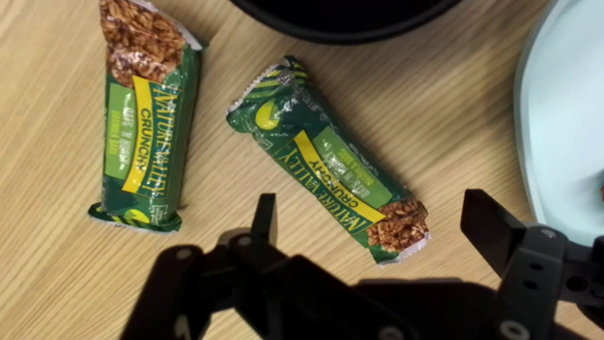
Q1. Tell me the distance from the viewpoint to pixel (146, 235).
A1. Pixel (146, 235) sits about 24.1 centimetres away.

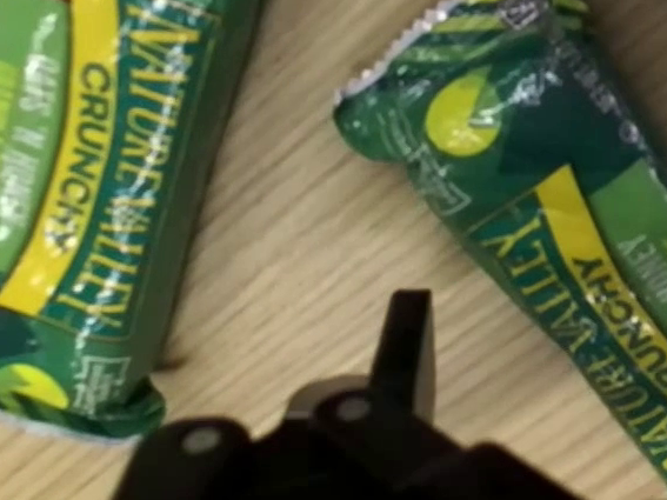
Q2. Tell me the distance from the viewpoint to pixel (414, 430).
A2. Pixel (414, 430) sits about 11.2 centimetres away.

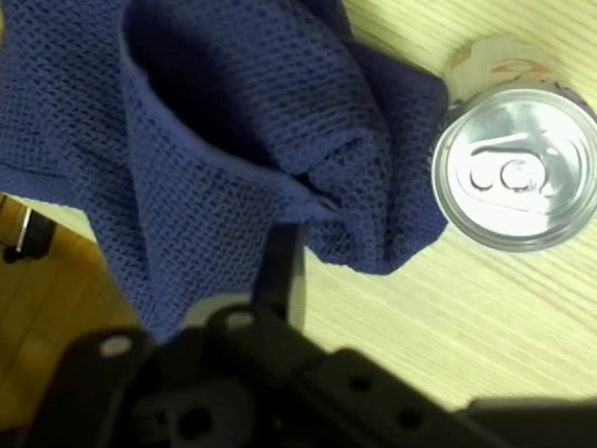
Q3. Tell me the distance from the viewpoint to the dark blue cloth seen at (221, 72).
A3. The dark blue cloth seen at (221, 72) sits about 28.6 centimetres away.

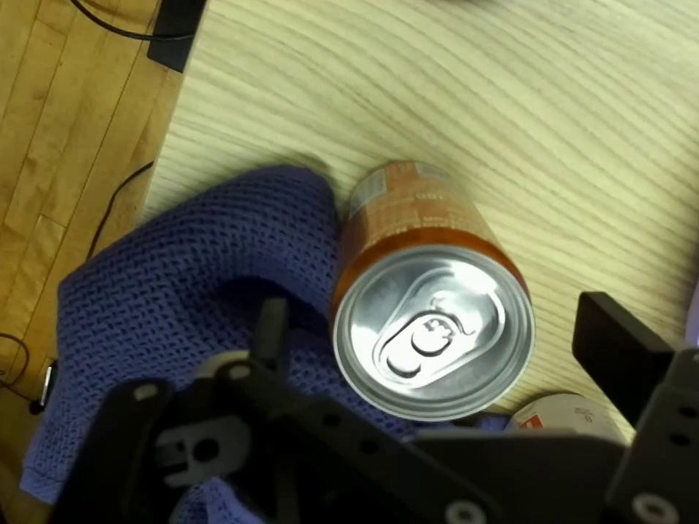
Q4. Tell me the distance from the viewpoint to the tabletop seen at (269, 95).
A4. The tabletop seen at (269, 95) sits about 22.1 centimetres away.

